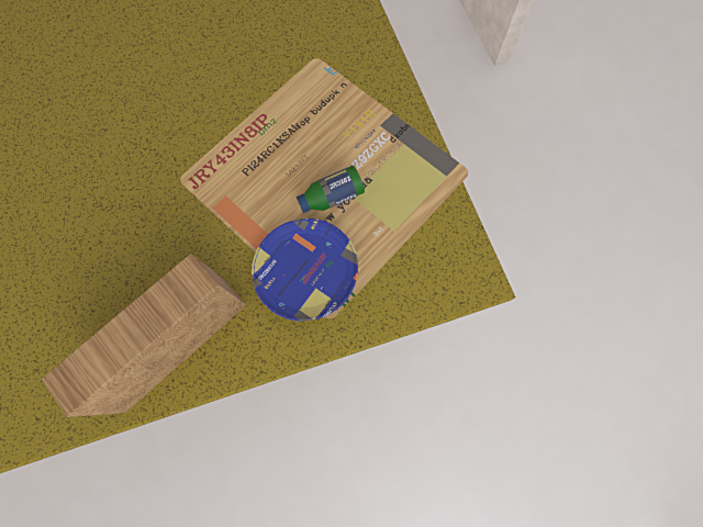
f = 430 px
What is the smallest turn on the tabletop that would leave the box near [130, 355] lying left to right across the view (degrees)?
Approximately 43°.
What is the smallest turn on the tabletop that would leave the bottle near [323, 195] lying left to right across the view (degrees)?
Approximately 25°.
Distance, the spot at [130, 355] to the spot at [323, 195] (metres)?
Approximately 0.360m.
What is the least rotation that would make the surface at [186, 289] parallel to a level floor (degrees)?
Approximately 0°.
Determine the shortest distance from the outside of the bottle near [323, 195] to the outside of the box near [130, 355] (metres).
Approximately 0.170m.
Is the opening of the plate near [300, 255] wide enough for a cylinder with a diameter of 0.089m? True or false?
True.
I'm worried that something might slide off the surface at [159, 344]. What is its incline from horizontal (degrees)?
Approximately 89°.
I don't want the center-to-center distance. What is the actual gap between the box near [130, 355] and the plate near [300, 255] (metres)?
Approximately 0.025m.
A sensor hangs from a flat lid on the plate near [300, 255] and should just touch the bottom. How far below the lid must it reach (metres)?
Approximately 0.011m.
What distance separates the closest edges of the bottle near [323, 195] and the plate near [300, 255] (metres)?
Approximately 0.008m.
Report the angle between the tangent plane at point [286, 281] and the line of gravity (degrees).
Approximately 90°.
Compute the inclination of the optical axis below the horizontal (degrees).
Approximately 73°.
